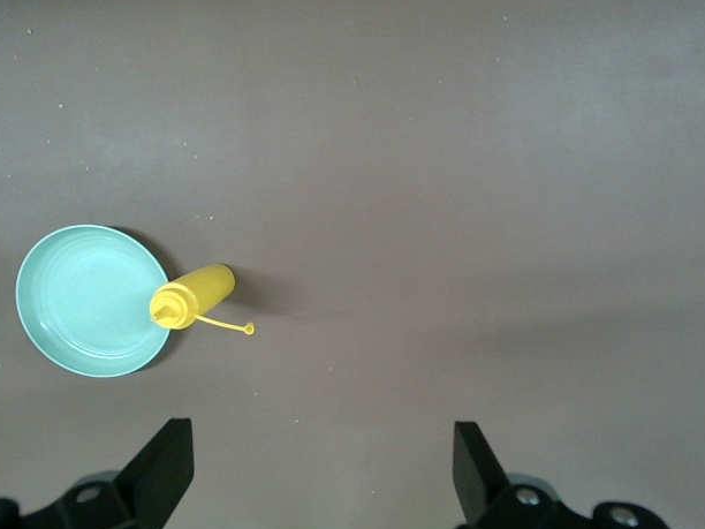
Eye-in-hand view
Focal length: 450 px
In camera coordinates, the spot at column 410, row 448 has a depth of 61 cm.
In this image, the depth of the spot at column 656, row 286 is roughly 57 cm.
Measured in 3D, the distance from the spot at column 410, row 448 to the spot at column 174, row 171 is 48 cm.
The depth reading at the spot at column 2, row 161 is 56 cm.
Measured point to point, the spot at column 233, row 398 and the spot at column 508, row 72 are 54 cm apart.
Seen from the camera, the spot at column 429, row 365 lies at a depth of 59 cm.
